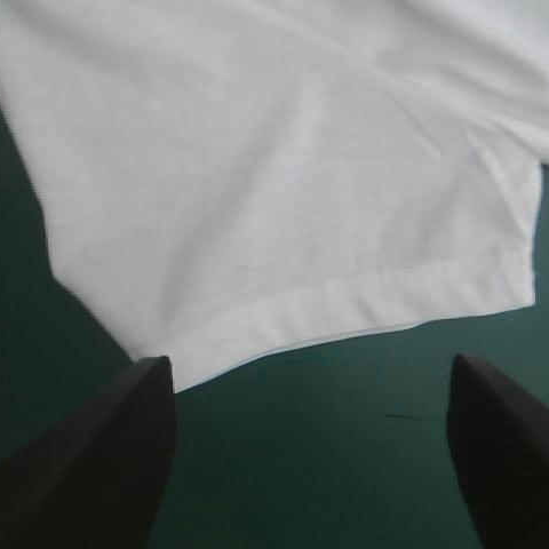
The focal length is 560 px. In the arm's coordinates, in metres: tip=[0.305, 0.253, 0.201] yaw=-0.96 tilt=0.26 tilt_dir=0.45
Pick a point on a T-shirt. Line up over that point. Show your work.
T-shirt: at (265, 176)
Where the gripper would land: (293, 294)
Offset right in the picture: about -0.012 m
Offset up in the picture: about 0.050 m
Picture right, in the arm's axes = (cos(yaw), sin(yaw)) = (cos(-0.96), sin(-0.96)) = (0.574, -0.819)
Picture up, in the arm's axes = (-sin(yaw), cos(yaw)) = (0.819, 0.574)
Move = offset right * picture right + offset up * picture up = -0.012 * (0.574, -0.819) + 0.050 * (0.819, 0.574) = (0.034, 0.039) m
New position = tip + move = (0.305, 0.253) + (0.034, 0.039) = (0.339, 0.292) m
Distance to move = sqrt(0.034^2 + 0.039^2) = 0.052 m
Lined up before the move (within 0.02 m)? 0.052 >= 0.02, so no
